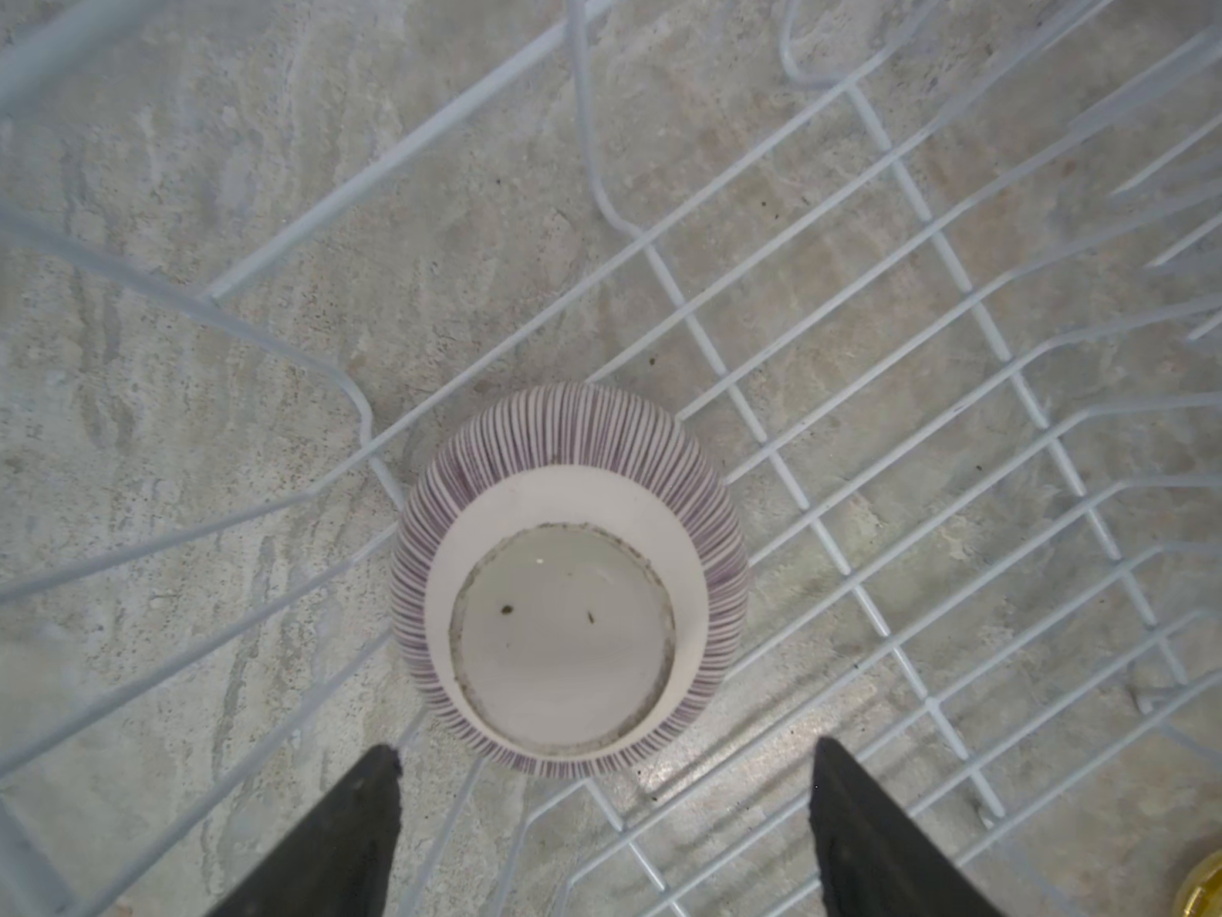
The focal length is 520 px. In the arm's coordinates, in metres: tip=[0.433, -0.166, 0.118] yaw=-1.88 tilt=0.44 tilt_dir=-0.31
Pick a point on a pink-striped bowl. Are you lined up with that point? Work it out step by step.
Pink-striped bowl: at (568, 577)
Spot straight below the gripper: (591, 719)
Error right in the picture ≈ -0.005 m
Error up in the picture ≈ 0.029 m
Picture right, in the arm's axes = (cos(yaw), sin(yaw)) = (cos(-1.88), sin(-1.88)) = (-0.304, -0.953)
Picture up, in the arm's axes = (-sin(yaw), cos(yaw)) = (0.953, -0.304)
Move = error right × picture right + error up × picture up = -0.005 × (-0.304, -0.953) + 0.029 × (0.953, -0.304) = (0.029, -0.004) m
New position = tip + move = (0.433, -0.166) + (0.029, -0.004) = (0.462, -0.170) m
Distance to move = √(0.029² + (-0.004)²) = 0.029 m
Lined up (within 0.02 m)? 0.029 ≥ 0.02, so no
